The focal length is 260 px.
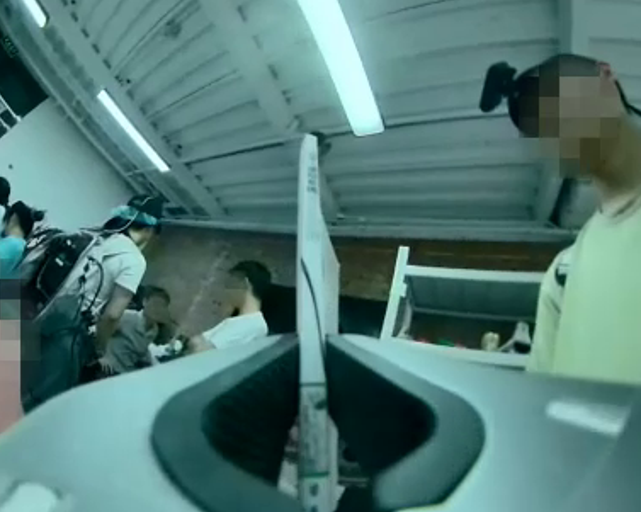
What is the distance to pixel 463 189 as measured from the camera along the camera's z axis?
2110mm

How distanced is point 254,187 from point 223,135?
2.722ft

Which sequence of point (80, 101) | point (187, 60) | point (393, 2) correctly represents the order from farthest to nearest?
1. point (80, 101)
2. point (187, 60)
3. point (393, 2)

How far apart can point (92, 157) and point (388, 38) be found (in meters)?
4.429

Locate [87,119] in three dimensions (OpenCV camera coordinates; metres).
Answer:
(-3.593, -1.958, 2.663)

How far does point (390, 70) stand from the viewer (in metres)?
1.410

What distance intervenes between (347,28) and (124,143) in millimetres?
3664

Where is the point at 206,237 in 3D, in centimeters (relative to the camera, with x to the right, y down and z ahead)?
(-167.1, -24.2, 355.2)

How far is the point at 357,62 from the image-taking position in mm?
1120

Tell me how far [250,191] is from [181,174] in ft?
3.488

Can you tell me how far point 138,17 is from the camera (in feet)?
4.439

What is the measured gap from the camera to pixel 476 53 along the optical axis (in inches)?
44.40

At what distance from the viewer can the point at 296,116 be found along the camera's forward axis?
6.523 feet

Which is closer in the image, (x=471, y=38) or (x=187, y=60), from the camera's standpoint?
(x=471, y=38)

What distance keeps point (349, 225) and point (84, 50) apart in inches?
146.40

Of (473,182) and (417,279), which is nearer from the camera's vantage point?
(417,279)

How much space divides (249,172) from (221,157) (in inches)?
15.31

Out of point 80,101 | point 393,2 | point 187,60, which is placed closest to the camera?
point 393,2

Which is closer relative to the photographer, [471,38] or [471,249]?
[471,38]

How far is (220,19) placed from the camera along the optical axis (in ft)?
3.934

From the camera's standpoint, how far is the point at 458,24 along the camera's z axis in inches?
40.06

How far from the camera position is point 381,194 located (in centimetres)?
252.4

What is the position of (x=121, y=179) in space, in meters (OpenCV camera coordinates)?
(-3.340, -1.178, 3.444)
